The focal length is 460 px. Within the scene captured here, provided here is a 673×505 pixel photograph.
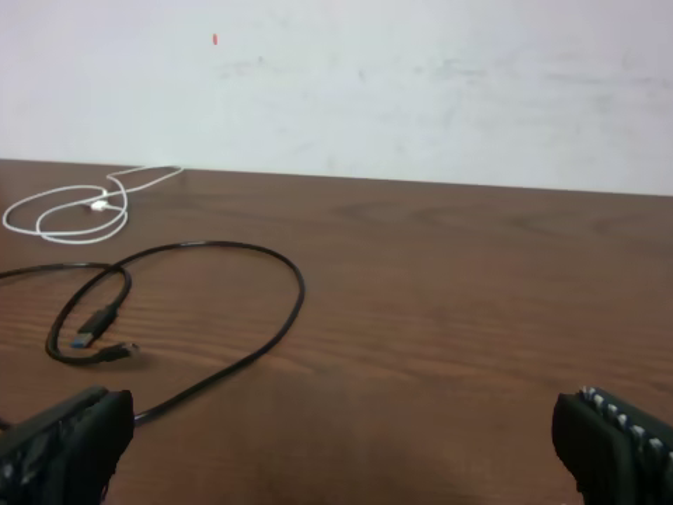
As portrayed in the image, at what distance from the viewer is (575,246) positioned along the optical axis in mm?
477

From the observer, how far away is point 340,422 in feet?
0.935

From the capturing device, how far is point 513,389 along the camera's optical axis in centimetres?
30.9

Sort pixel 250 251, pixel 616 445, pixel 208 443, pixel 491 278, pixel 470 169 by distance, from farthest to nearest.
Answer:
pixel 470 169
pixel 250 251
pixel 491 278
pixel 208 443
pixel 616 445

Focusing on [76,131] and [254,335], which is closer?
[254,335]

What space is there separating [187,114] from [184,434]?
0.445 metres

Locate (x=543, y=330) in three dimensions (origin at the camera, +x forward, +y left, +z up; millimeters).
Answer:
(363, -167, -63)

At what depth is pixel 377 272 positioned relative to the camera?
427mm

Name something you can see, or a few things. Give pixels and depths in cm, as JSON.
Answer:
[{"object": "white wall", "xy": [428, 84], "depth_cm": 54.9}]

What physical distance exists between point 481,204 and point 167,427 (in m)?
0.431

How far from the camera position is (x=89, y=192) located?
565 millimetres

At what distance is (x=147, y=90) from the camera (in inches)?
23.09

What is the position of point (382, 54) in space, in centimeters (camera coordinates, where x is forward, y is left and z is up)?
(53.7, -5.4, 23.5)

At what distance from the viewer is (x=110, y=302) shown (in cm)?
38.3

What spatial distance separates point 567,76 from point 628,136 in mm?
115

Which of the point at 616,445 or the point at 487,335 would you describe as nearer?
the point at 616,445

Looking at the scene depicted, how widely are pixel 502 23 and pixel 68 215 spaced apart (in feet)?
1.755

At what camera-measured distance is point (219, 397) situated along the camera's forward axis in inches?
11.81
